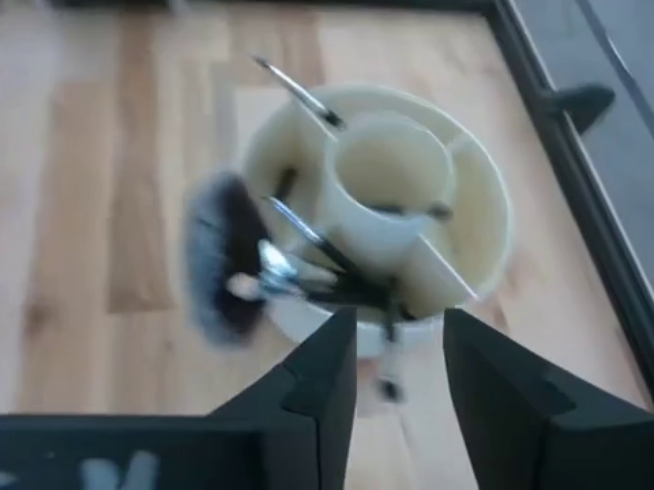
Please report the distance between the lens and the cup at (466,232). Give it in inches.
9.3 in from the camera.
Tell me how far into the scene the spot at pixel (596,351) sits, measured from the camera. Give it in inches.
Estimated at 11.9 in.
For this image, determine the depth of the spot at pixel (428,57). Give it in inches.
It's about 16.2 in away.
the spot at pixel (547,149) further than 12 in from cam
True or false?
True
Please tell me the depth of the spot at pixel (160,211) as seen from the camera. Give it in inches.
About 12.0 in.
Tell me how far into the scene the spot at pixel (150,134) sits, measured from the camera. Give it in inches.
That's 13.0 in.
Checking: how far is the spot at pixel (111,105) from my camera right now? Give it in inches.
Its depth is about 13.2 in.
